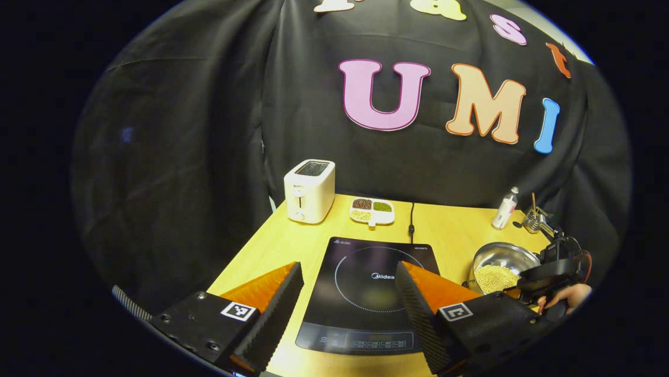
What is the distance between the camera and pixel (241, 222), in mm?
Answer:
770
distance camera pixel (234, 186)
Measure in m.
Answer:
0.697
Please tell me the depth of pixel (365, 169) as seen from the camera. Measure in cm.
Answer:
69.7
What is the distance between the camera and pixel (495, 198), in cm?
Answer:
59.6
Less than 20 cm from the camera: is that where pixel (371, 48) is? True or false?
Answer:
false
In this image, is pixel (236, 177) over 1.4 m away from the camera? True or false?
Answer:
false
